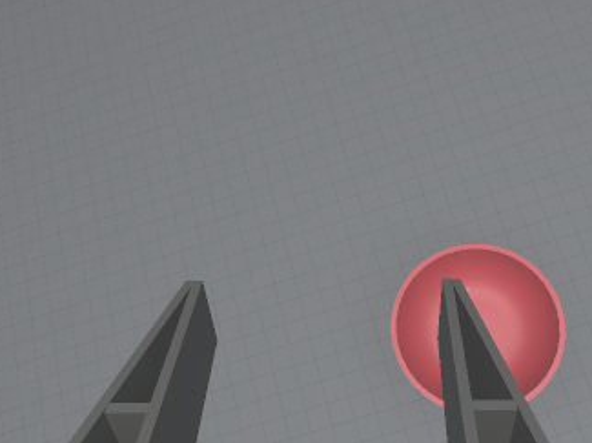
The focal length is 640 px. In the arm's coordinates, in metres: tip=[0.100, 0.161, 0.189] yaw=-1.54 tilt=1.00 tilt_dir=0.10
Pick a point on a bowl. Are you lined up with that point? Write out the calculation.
Bowl: pixel (501, 305)
Going straight down, the gripper lands at: (408, 393)
Offset right in the picture: about 0.056 m
Offset up in the picture: about 0.049 m
Picture right, in the arm's axes = (cos(yaw), sin(yaw)) = (cos(-1.54), sin(-1.54)) = (0.031, -1.000)
Picture up, in the arm's axes = (-sin(yaw), cos(yaw)) = (1.000, 0.031)
Move = offset right * picture right + offset up * picture up = 0.056 * (0.031, -1.000) + 0.049 * (1.000, 0.031) = (0.051, -0.054) m
Goal = tip + move = (0.100, 0.161) + (0.051, -0.054) = (0.151, 0.107) m
Length of the move = sqrt(0.051^2 + (-0.054)^2) = 0.074 m
Lined up (within 0.02 m)? 0.074 >= 0.02, so no
